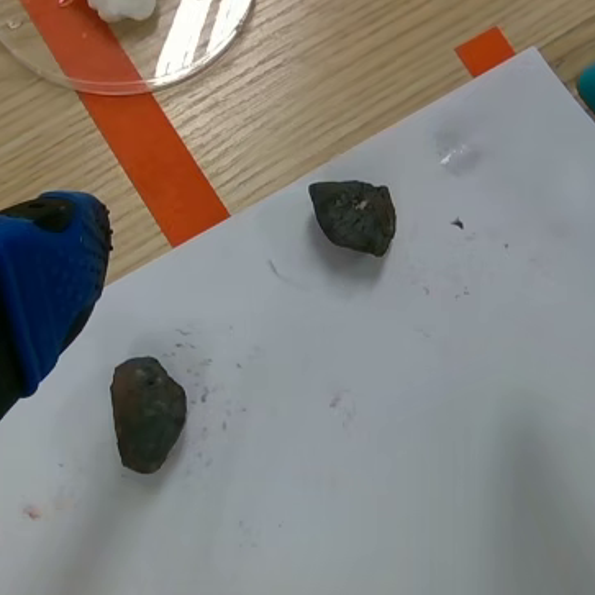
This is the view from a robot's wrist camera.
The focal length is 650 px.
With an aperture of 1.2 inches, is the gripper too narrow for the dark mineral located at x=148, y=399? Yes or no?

No.

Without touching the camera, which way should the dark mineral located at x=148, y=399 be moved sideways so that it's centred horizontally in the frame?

Right.

